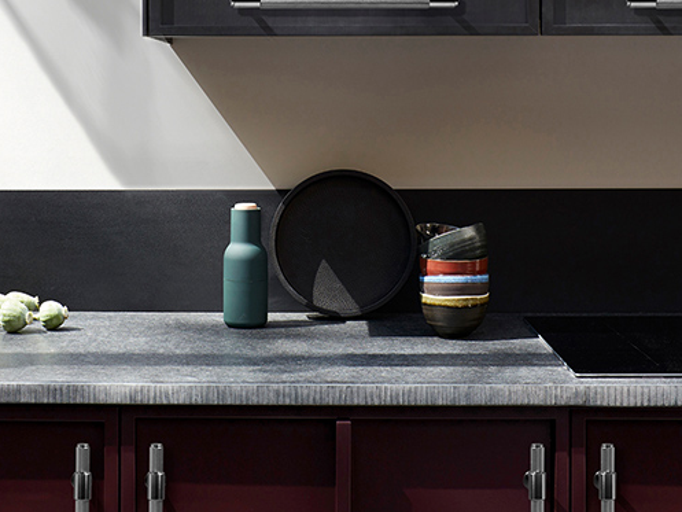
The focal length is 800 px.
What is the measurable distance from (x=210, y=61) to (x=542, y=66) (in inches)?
33.0

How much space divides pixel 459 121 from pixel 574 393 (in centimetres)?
92

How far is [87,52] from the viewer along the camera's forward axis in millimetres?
2021

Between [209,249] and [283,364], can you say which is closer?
[283,364]

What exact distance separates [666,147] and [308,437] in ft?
4.19

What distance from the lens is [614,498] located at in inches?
54.8

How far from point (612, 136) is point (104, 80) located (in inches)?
51.3

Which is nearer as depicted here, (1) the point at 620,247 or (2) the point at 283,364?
(2) the point at 283,364

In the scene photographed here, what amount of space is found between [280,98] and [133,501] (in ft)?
3.59

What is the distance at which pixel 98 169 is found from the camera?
2044 mm

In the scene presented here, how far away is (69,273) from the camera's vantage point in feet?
6.68

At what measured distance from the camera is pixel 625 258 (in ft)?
6.91

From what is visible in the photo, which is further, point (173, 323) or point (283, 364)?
point (173, 323)

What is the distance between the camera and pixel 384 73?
2.05m

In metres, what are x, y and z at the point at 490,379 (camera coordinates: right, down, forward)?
(0.25, 0.21, 1.38)

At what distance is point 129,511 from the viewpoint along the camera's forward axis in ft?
4.47

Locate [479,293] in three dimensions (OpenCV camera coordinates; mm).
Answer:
(289, 78, 1708)

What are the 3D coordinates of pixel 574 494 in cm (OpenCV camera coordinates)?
(40, 41, 139)

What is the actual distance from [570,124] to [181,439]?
1290 mm

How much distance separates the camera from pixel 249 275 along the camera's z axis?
1.81m

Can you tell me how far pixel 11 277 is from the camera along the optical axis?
2027 millimetres
